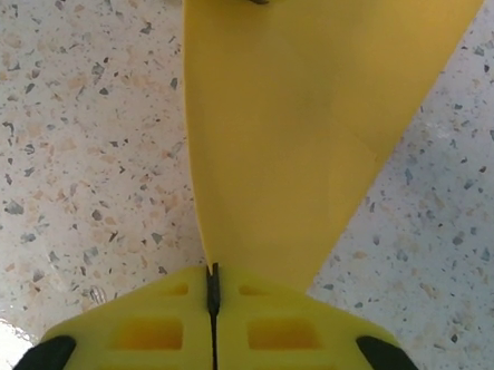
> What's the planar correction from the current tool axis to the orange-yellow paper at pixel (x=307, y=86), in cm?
Move the gripper 2.6 centimetres right and 2.9 centimetres up.
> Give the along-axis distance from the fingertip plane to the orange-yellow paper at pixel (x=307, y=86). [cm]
About 4.7 centimetres, forward only.
